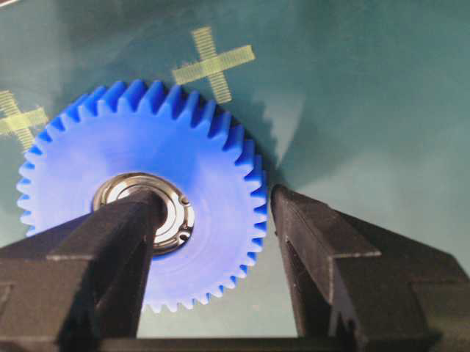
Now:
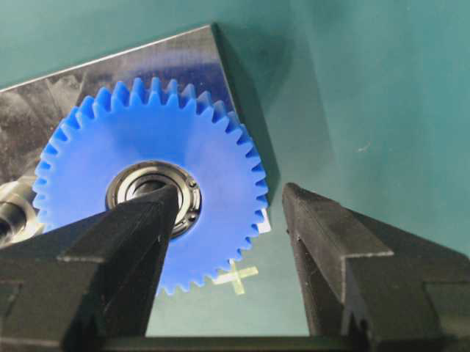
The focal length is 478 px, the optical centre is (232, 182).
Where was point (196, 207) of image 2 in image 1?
moved
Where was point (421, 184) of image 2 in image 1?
out of view
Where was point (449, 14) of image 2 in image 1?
out of view
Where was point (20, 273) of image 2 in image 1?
on the gripper
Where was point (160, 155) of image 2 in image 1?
moved
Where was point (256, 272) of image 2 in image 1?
[252, 55]
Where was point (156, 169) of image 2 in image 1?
moved
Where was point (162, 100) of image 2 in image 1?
moved
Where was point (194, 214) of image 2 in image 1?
moved
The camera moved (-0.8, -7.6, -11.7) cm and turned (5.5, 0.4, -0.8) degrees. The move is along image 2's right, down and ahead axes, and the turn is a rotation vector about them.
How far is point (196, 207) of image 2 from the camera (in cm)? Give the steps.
In image 1: it moved, so can't triangulate
Depth: about 16.2 cm
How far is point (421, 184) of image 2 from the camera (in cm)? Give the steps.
In image 1: out of view, so can't triangulate
Depth: about 24.5 cm
